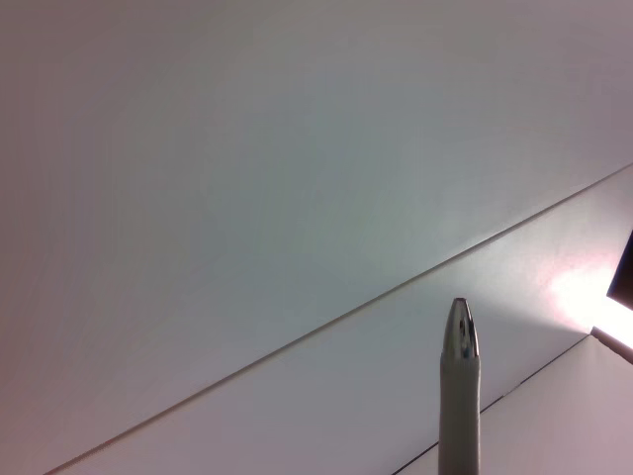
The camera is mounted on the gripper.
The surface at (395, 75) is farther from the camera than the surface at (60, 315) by 7 cm.
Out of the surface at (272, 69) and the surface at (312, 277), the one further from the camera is the surface at (312, 277).
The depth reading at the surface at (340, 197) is 52 cm.
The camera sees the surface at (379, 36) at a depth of 46 cm.
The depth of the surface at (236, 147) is 43 cm.
